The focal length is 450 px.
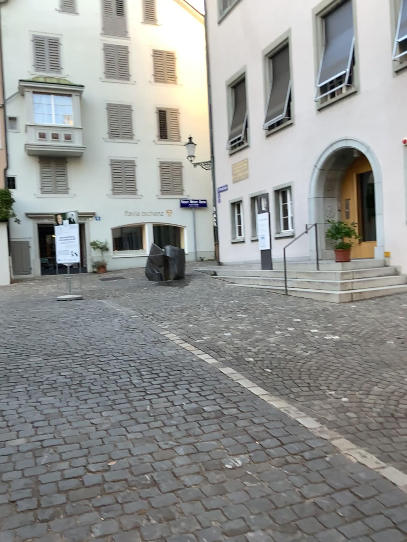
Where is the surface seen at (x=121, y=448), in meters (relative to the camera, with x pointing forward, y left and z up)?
(3.00, 0.54, -1.22)

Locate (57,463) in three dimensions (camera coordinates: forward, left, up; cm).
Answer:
(282, 91, -124)

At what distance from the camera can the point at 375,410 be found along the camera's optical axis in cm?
363

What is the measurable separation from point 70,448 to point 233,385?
1.76 metres

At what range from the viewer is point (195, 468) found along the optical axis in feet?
9.06

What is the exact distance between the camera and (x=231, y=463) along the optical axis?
282 centimetres

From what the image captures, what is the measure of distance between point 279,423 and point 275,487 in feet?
2.91

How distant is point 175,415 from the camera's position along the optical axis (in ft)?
11.7

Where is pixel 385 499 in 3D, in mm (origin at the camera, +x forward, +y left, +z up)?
(2453, -997, -1279)

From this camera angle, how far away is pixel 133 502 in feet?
7.91

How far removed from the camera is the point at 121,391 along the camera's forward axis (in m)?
4.09

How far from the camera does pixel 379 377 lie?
170 inches

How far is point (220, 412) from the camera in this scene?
3.62 m

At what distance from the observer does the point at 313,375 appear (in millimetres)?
4480
